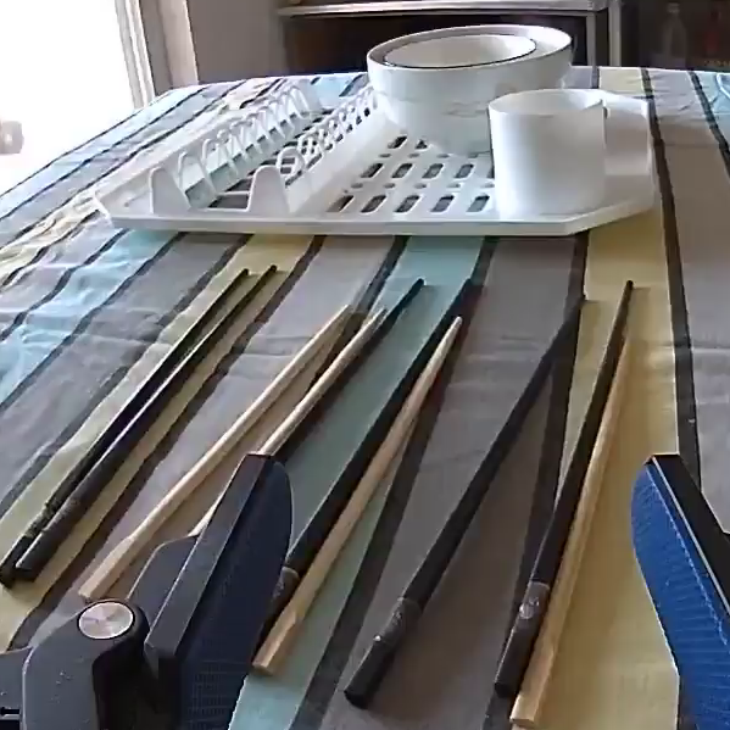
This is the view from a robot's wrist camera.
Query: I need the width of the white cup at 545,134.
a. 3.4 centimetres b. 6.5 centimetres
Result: b
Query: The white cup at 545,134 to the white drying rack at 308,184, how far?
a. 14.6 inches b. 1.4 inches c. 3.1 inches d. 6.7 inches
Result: d
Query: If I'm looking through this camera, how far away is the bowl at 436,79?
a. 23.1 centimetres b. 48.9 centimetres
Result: b
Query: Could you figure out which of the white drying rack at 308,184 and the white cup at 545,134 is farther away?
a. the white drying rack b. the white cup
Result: a
